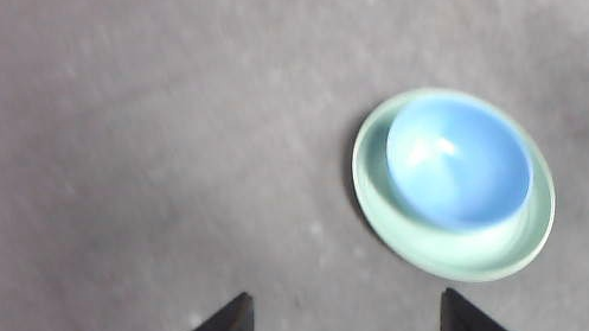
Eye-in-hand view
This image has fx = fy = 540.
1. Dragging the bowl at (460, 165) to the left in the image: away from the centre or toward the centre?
toward the centre
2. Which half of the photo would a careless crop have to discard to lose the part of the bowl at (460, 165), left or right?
right
